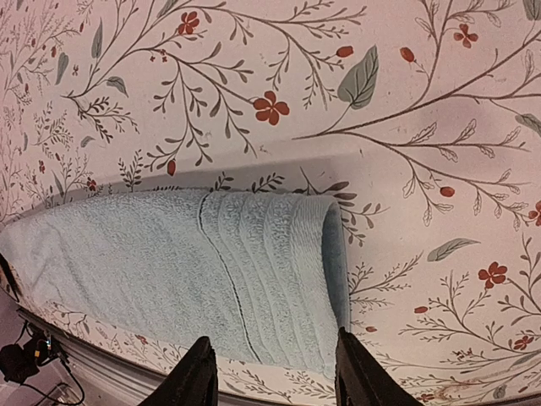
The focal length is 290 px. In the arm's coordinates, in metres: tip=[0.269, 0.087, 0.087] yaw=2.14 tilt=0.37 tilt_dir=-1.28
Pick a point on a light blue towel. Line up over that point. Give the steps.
Light blue towel: pixel (239, 268)
Going straight down, the gripper lands at: (309, 276)
Offset right in the picture ≈ -0.047 m
Offset up in the picture ≈ -0.014 m (measured parallel to the ground, though from here the point appears above the landing spot)
Picture right, in the arm's axes = (cos(yaw), sin(yaw)) = (cos(2.14), sin(2.14)) = (-0.539, 0.842)
Picture up, in the arm's axes = (-sin(yaw), cos(yaw)) = (-0.842, -0.539)
Move = offset right × picture right + offset up × picture up = -0.047 × (-0.539, 0.842) + (-0.014) × (-0.842, -0.539) = (0.037, -0.032) m
Target = tip + move = (0.269, 0.087) + (0.037, -0.032) = (0.306, 0.055) m
Distance to move = √(0.037² + (-0.032)²) = 0.049 m
Already lined up (within 0.02 m)? 0.049 ≥ 0.02, so no
